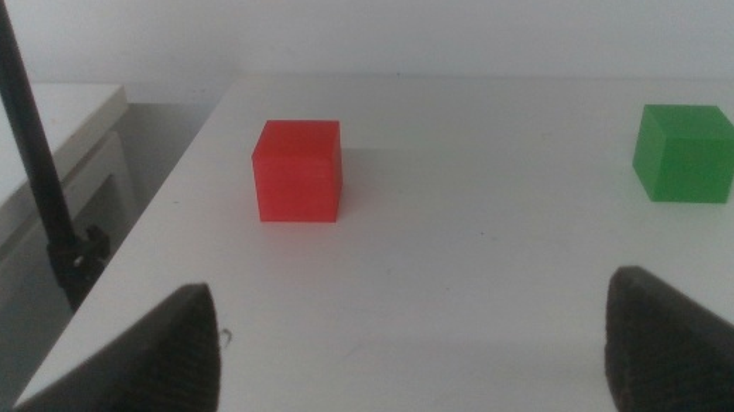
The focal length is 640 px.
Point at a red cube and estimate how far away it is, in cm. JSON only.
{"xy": [298, 170], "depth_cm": 40.2}
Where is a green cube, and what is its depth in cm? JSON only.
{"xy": [688, 151], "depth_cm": 42.0}
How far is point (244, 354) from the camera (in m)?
0.324
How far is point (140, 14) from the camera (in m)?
0.611
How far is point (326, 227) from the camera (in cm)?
42.0
